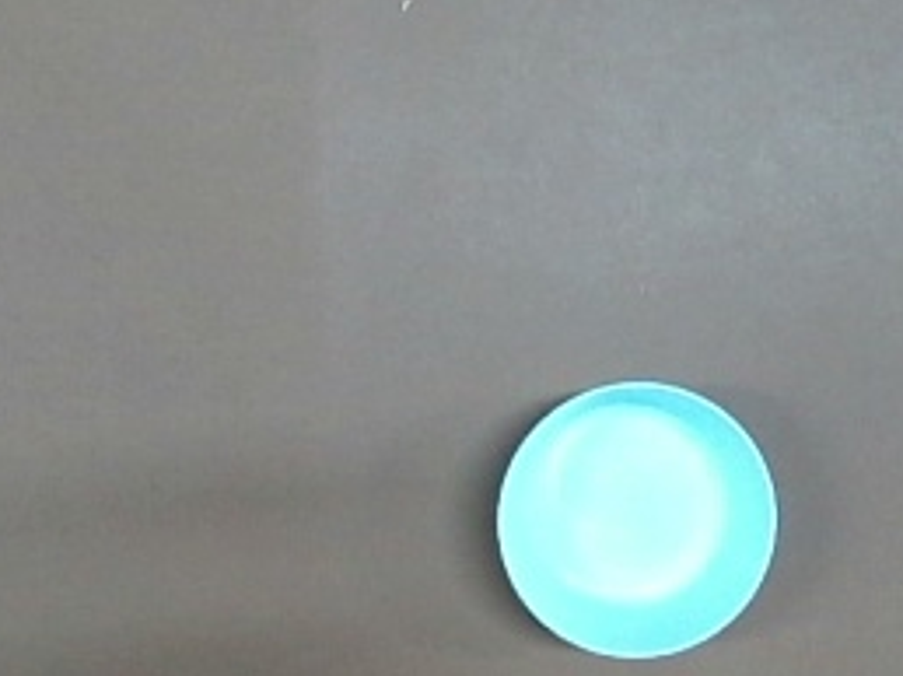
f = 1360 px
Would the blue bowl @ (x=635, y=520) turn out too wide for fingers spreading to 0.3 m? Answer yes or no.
no
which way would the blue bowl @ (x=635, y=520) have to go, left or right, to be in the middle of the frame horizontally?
left
